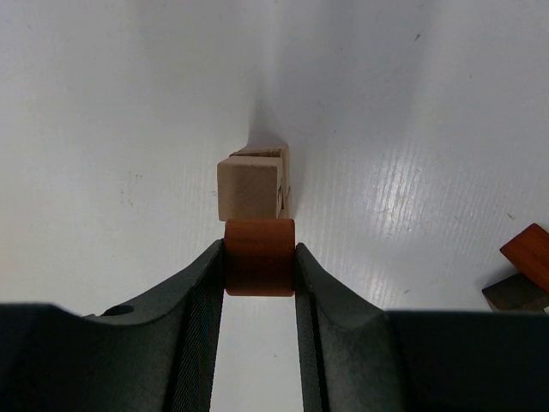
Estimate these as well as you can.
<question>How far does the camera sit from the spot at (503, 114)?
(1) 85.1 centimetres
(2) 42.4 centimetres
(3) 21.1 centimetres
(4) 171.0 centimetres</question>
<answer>3</answer>
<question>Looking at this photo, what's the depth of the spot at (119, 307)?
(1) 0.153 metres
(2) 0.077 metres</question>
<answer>2</answer>
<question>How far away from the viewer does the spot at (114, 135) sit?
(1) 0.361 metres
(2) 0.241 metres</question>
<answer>2</answer>
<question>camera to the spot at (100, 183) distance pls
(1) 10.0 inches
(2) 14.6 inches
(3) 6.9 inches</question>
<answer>1</answer>
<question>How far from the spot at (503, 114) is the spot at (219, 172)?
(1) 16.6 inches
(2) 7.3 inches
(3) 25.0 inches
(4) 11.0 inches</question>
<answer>2</answer>
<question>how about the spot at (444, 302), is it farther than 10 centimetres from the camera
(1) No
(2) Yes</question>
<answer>2</answer>
